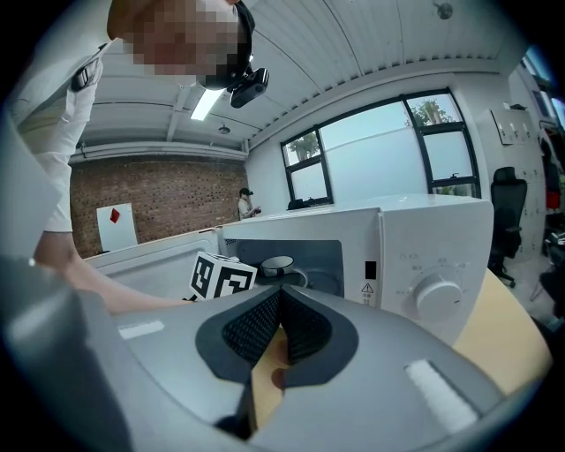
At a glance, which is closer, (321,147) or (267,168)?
(321,147)

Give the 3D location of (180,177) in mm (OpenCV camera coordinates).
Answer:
(-2048, -925, 2199)

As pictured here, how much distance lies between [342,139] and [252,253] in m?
2.552

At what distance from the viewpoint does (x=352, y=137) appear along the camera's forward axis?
191.5 centimetres

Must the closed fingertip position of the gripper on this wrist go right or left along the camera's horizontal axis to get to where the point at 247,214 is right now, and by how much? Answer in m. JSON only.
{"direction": "left", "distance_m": 0.651}

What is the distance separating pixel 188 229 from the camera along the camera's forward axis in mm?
2299

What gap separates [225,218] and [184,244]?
9.363ft

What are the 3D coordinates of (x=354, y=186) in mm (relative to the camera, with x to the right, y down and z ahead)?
(1228, -630, 2095)

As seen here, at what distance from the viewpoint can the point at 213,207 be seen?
2.696m

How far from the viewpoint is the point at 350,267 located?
14.4 cm

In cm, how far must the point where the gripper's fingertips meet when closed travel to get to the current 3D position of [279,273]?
19.5

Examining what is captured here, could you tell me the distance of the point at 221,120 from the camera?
1979 millimetres

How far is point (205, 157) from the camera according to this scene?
8.407ft

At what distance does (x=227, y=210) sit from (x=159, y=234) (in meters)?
1.492

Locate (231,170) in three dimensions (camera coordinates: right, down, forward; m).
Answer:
(-1.268, -1.295, 3.045)

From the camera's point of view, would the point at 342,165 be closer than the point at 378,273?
No

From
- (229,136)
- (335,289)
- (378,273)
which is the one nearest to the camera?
(378,273)

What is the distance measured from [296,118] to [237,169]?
1840 millimetres

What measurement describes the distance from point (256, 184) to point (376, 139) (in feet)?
8.949

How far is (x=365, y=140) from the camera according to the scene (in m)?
1.796

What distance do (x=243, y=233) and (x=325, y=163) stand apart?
8.199 ft

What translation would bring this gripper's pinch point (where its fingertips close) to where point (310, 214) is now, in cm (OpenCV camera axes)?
(4.0, -6.3, 5.3)

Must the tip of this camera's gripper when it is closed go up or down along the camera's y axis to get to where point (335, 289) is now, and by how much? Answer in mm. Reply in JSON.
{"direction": "down", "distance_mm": 121}

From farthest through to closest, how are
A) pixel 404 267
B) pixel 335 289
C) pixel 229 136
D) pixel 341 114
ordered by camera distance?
pixel 229 136 > pixel 341 114 > pixel 335 289 > pixel 404 267

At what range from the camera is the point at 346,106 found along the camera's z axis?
1.702 m

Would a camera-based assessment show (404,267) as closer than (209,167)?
Yes

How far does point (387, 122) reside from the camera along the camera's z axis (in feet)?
4.875
